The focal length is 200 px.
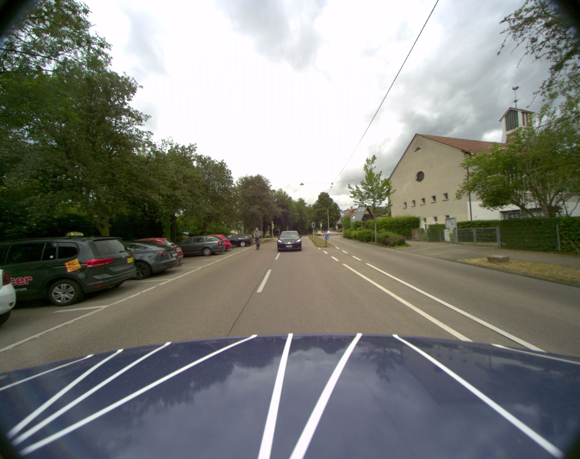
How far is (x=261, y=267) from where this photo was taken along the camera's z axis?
934 cm

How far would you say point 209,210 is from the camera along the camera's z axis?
18177 millimetres

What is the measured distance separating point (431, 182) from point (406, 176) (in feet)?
15.3

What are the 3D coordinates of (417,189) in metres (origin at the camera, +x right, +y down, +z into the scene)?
(18.92, -6.39, 30.47)

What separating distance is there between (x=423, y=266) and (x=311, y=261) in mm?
5086

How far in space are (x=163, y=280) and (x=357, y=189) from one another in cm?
1710

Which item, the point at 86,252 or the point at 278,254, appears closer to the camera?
the point at 86,252

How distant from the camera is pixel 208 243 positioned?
14.5 metres

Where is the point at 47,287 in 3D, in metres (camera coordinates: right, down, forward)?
(-5.61, 1.28, 4.68)

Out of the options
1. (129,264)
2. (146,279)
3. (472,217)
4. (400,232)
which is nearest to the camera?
(129,264)

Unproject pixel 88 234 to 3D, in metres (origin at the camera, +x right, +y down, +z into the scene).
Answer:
(-15.41, 0.22, 15.52)

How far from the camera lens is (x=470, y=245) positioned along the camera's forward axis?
41.9 ft

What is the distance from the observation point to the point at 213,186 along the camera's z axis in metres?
20.8

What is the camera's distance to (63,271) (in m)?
4.77

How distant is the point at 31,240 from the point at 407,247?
25.5 m

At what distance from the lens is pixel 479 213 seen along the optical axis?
24274 mm

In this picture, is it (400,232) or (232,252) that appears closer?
(232,252)

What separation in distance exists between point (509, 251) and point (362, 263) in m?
7.57

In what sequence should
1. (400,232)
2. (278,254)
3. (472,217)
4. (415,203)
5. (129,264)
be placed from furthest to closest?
(415,203), (472,217), (400,232), (278,254), (129,264)

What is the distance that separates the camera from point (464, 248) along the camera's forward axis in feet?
40.1

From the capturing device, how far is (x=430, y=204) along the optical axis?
28.5 metres

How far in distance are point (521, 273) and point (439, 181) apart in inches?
1004

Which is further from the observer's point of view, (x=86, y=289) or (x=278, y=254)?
(x=278, y=254)
